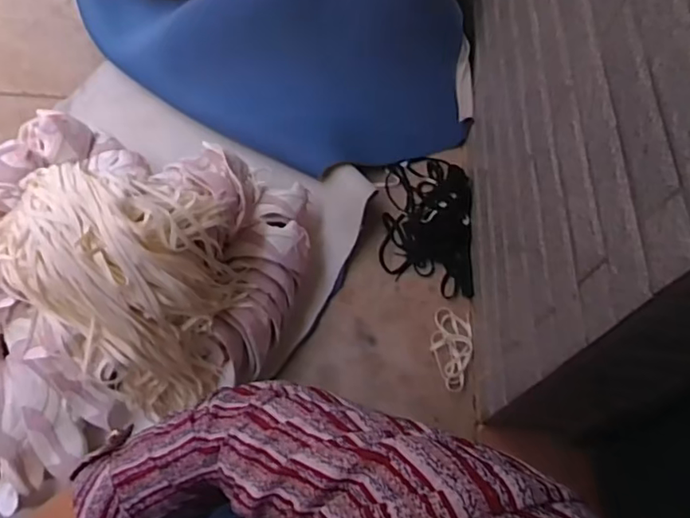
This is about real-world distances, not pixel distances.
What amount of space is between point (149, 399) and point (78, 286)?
242mm

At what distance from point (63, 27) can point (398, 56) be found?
0.858 meters

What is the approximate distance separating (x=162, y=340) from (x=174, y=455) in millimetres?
420

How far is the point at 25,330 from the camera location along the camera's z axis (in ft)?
2.582

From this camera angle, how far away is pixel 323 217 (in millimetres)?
1128

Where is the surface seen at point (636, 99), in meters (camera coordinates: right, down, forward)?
(0.292, -0.160, 0.555)

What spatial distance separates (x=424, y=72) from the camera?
4.153 ft

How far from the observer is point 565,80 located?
737 mm

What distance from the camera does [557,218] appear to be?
710mm

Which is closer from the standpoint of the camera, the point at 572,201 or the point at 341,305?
the point at 572,201

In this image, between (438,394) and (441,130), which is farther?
(441,130)

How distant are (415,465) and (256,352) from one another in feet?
2.241

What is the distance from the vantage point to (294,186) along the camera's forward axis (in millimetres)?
1069

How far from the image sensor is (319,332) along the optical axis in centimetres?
105.1

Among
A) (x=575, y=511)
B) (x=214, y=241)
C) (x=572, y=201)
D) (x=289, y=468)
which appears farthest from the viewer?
(x=214, y=241)

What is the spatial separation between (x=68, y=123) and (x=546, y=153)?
82.9 centimetres

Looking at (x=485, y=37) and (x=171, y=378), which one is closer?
(x=171, y=378)

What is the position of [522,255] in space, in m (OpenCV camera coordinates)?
(0.266, -0.005, 0.831)

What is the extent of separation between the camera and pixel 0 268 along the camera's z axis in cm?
73.6

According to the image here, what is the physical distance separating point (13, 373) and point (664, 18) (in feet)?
3.169

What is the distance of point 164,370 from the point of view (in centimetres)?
81.4

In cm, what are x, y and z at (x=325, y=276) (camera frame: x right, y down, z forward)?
(-3.8, 3.4, 108.8)

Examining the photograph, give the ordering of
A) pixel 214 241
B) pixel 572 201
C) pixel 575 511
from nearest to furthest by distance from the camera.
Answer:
1. pixel 575 511
2. pixel 572 201
3. pixel 214 241
